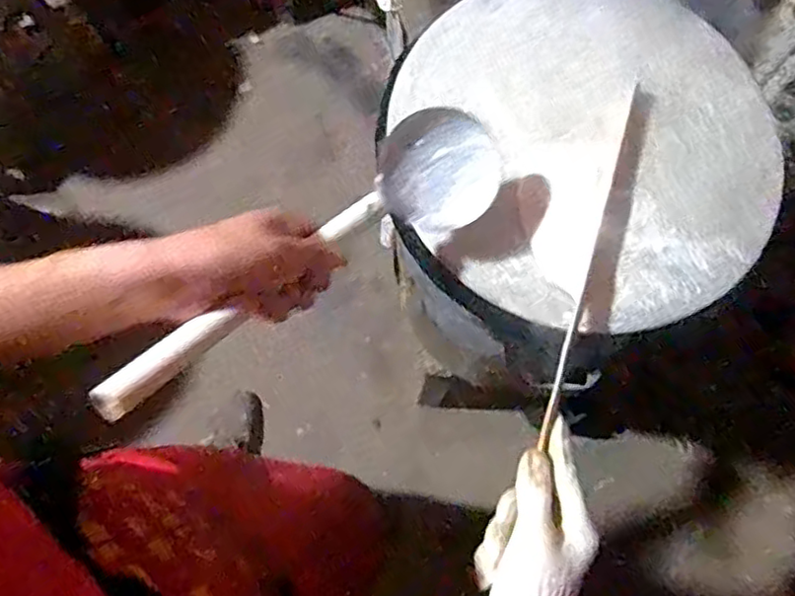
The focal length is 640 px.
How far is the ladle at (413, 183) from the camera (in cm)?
43.0
